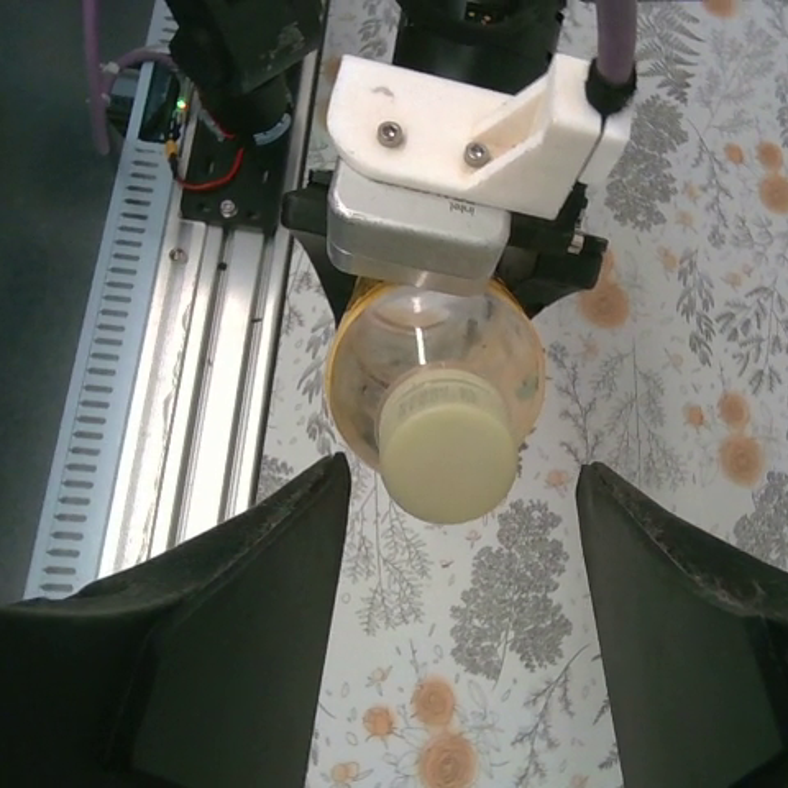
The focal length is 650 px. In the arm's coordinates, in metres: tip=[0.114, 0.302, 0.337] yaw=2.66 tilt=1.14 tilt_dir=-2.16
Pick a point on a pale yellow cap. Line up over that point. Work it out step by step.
Pale yellow cap: at (445, 435)
Going straight down, the gripper lands at: (461, 474)
Offset right in the picture ≈ -0.007 m
Offset up in the picture ≈ 0.007 m
Picture right, in the arm's axes = (cos(yaw), sin(yaw)) = (cos(2.66), sin(2.66)) = (-0.886, 0.463)
Picture up, in the arm's axes = (-sin(yaw), cos(yaw)) = (-0.463, -0.886)
Move = offset right × picture right + offset up × picture up = -0.007 × (-0.886, 0.463) + 0.007 × (-0.463, -0.886) = (0.003, -0.009) m
New position = tip + move = (0.114, 0.302) + (0.003, -0.009) = (0.117, 0.293) m
Length of the move = √(0.003² + (-0.009)²) = 0.009 m
Lined up before the move (within 0.02 m)? 0.009 < 0.02, so yes
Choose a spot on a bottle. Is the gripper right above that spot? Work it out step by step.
Bottle: at (435, 378)
Going straight down, the gripper lands at: (461, 474)
Offset right in the picture ≈ -0.008 m
Offset up in the picture ≈ 0.020 m
Picture right, in the arm's axes = (cos(yaw), sin(yaw)) = (cos(2.66), sin(2.66)) = (-0.886, 0.463)
Picture up, in the arm's axes = (-sin(yaw), cos(yaw)) = (-0.463, -0.886)
Move = offset right × picture right + offset up × picture up = -0.008 × (-0.886, 0.463) + 0.020 × (-0.463, -0.886) = (-0.002, -0.021) m
New position = tip + move = (0.114, 0.302) + (-0.002, -0.021) = (0.112, 0.281) m
Length of the move = √((-0.002)² + (-0.021)²) = 0.021 m
Lined up (within 0.02 m)? 0.021 ≥ 0.02, so no
